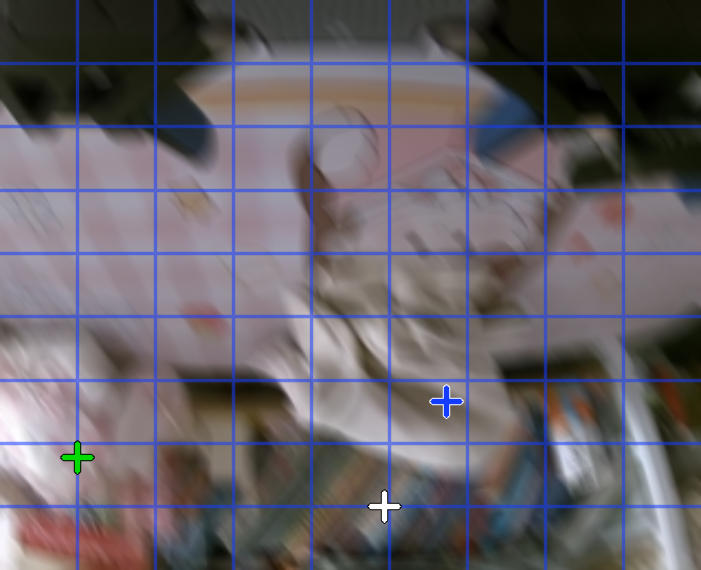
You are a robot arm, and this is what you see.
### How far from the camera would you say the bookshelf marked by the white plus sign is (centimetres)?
About 44.8 centimeters

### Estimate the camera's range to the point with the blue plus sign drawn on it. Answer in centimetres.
About 28.6 centimeters

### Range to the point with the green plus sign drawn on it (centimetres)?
About 29.0 centimeters

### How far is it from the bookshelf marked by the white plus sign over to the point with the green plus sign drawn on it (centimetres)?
About 35.3 centimeters

